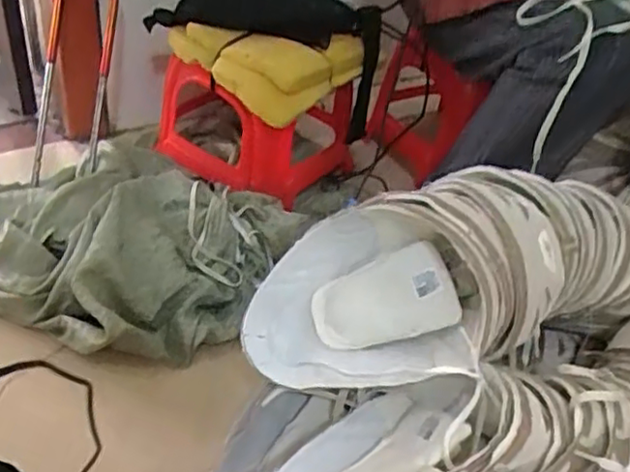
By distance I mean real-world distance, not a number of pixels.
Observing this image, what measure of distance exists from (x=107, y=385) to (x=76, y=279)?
14.5 centimetres

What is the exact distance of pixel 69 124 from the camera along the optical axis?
1206mm

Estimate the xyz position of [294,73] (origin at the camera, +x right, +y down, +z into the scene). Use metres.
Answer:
(-0.031, -0.244, 0.982)

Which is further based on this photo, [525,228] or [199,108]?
[199,108]

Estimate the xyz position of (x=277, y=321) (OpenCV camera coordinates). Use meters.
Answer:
(-0.038, 0.086, 0.655)

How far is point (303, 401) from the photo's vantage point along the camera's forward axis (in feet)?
2.299

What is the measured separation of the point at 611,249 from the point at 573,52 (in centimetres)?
23.1

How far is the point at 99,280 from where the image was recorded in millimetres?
859

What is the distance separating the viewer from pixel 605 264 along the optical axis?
2.263 ft

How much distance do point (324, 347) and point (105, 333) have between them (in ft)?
1.069

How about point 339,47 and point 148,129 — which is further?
point 148,129

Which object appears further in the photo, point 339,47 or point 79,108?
point 79,108

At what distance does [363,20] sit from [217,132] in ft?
1.083

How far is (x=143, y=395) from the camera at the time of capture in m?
0.852

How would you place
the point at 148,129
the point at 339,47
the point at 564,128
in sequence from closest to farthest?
the point at 564,128, the point at 339,47, the point at 148,129

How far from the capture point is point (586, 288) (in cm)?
68.5

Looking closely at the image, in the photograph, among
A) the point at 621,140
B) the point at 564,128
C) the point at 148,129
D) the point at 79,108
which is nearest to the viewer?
the point at 564,128

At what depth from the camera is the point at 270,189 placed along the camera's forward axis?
1121 mm

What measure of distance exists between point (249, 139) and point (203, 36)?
0.176 metres

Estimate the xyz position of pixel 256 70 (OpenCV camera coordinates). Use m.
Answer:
(-0.087, -0.247, 0.973)

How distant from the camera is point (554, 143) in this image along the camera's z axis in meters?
0.820

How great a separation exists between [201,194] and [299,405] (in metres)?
0.436

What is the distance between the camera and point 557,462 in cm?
49.3
